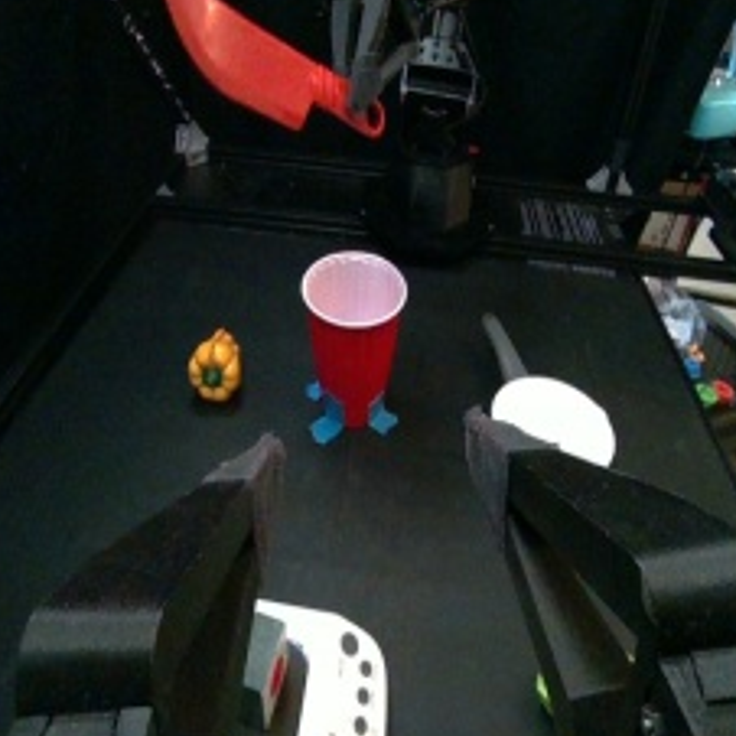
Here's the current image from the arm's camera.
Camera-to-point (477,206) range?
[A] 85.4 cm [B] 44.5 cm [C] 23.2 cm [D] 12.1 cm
A
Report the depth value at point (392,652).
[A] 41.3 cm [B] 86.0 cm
A
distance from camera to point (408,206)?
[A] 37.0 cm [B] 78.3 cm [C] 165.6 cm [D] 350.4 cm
B
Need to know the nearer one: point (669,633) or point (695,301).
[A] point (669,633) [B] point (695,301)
A
